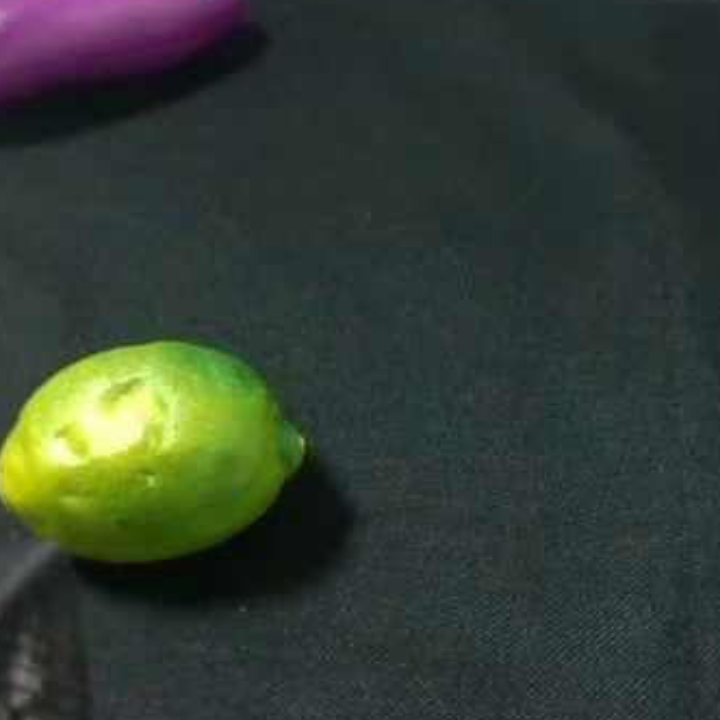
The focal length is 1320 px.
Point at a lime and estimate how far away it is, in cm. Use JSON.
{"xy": [148, 450], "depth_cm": 37.8}
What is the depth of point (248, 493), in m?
0.395
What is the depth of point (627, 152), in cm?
57.6
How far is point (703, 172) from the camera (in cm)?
57.2
